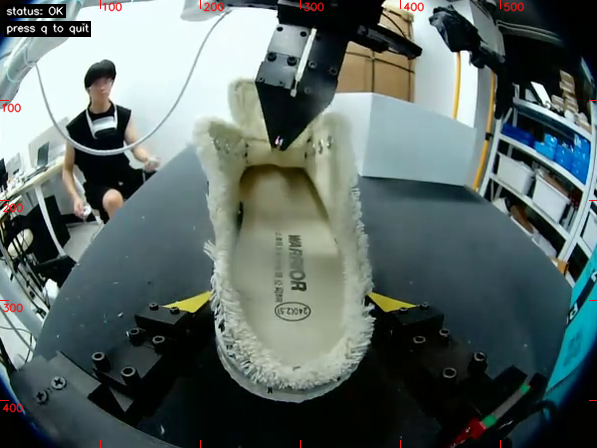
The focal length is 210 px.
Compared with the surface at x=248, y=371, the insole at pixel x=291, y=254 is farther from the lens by seven centimetres.
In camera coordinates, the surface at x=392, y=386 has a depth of eight centimetres.
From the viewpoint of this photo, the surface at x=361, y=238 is ten centimetres away.
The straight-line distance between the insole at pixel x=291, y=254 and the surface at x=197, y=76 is one hundred fifty-five centimetres.
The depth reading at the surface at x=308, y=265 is thirteen centimetres.
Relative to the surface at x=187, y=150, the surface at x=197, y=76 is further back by fifty-nine centimetres.
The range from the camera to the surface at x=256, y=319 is ten centimetres.
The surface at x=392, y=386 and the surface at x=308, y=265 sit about nine centimetres from each other.
